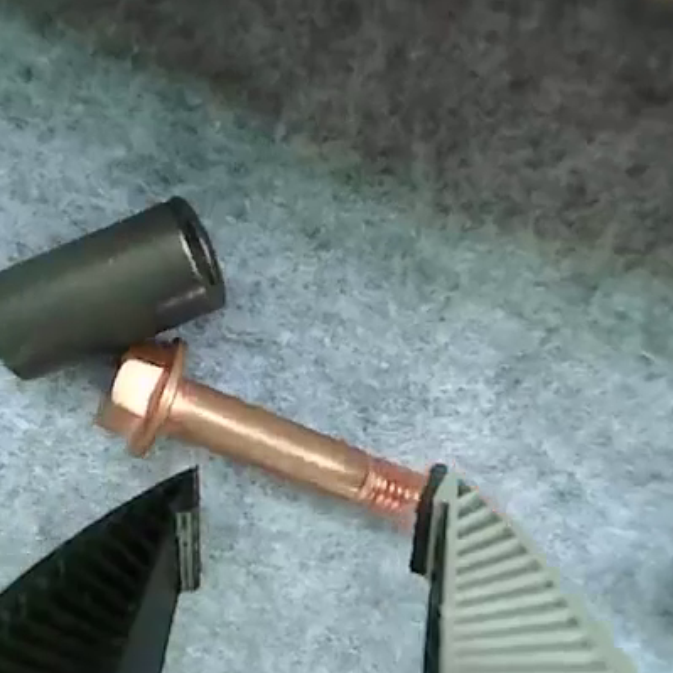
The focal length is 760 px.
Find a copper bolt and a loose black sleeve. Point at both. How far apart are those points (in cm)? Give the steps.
Copper bolt: at (260, 446), depth ≈ 12.7 cm
Loose black sleeve: at (103, 287), depth ≈ 11.3 cm
Offset across the image ≈ 3.4 cm
Depth offset = 12.7 - 11.3 = 1.4 cm
Distance = √(offset across the image² + depth offset²) = √(3.4² + 1.4²) = 3.7 cm
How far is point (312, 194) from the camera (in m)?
0.112
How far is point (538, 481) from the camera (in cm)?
13.4
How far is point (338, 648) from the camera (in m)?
0.157
